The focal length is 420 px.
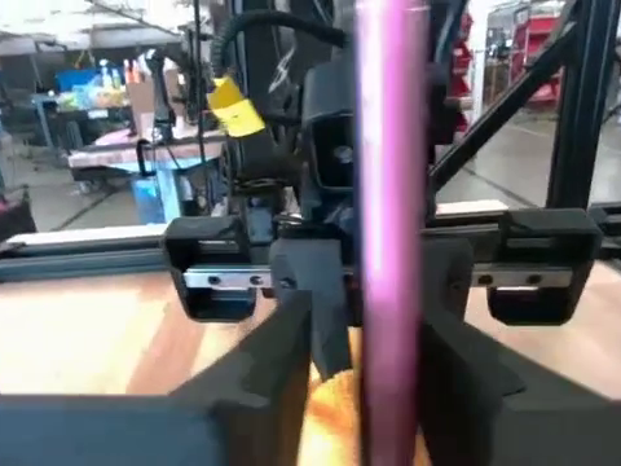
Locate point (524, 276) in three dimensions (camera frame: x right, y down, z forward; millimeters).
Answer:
(94, 19, 181)

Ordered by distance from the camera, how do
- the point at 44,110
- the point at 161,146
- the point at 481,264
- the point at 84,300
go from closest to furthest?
the point at 481,264 → the point at 84,300 → the point at 161,146 → the point at 44,110

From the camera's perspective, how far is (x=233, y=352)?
70 millimetres

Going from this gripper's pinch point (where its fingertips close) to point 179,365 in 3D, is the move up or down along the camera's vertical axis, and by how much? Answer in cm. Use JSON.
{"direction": "down", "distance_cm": 8.4}

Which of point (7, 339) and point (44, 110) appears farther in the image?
point (44, 110)

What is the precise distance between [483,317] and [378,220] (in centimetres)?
32.2

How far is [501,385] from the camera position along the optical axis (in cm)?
6.0

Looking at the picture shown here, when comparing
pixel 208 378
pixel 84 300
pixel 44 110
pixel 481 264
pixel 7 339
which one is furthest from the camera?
pixel 44 110

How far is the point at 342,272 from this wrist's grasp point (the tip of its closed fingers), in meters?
0.054

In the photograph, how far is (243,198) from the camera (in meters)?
0.471

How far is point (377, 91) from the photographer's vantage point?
72 millimetres

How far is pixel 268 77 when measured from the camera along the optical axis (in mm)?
420

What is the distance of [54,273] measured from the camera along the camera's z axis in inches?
19.34

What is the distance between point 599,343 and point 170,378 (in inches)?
12.90

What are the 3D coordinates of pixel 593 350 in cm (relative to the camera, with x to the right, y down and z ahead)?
(21.3, 8.8, 30.9)

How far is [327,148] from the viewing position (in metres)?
0.170

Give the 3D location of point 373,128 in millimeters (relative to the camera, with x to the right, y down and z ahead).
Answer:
(11, -18, 74)

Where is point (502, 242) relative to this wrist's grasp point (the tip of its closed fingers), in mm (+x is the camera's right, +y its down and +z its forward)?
(73, -16, 73)

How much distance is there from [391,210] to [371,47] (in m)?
0.028

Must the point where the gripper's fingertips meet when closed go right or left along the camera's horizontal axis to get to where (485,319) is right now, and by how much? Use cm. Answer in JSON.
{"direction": "right", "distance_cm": 13.9}

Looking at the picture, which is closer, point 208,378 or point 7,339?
point 208,378

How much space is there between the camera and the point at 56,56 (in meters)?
4.155

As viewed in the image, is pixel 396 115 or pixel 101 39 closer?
pixel 396 115

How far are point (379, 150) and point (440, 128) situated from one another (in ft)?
0.329

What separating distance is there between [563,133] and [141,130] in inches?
79.97

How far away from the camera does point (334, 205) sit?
18.3cm

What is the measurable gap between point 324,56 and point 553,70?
0.284 m
